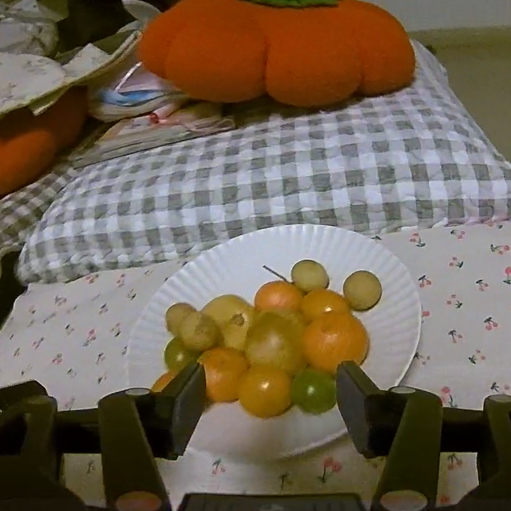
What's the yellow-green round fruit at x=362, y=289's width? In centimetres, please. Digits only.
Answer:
2.5
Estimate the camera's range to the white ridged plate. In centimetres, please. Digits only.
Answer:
37.6
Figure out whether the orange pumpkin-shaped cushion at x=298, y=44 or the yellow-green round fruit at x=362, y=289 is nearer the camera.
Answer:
yellow-green round fruit
